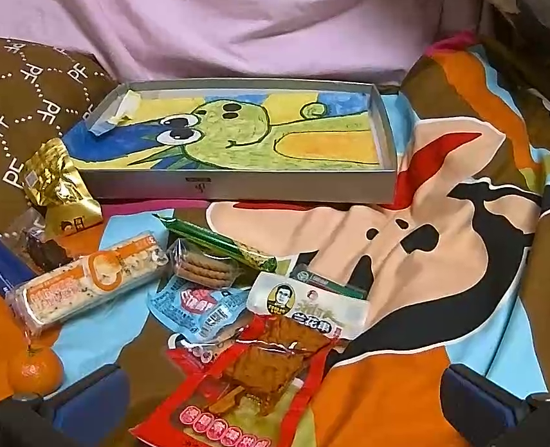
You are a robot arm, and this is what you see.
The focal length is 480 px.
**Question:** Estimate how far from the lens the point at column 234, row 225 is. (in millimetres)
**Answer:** ~443 mm

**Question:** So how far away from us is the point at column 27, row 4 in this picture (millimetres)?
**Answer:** ~613 mm

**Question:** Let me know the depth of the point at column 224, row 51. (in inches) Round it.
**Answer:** ~26 in

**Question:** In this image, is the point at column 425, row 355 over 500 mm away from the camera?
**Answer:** nope

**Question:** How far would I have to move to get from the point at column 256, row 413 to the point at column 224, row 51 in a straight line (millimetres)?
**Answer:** ~551 mm

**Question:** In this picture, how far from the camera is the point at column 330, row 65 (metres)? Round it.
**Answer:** ~0.68 m

